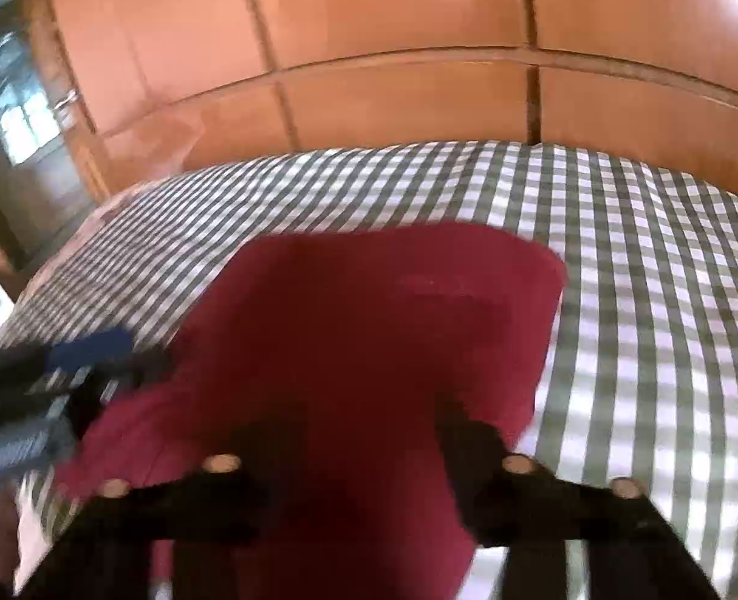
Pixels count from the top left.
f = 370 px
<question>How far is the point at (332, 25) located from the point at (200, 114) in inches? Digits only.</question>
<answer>15.1</answer>
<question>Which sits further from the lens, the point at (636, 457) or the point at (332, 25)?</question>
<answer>point at (332, 25)</answer>
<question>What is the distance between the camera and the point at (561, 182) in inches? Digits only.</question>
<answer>13.8</answer>
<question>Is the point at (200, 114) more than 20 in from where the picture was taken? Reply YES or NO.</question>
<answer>YES.</answer>
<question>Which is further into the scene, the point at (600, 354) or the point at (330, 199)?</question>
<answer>point at (330, 199)</answer>
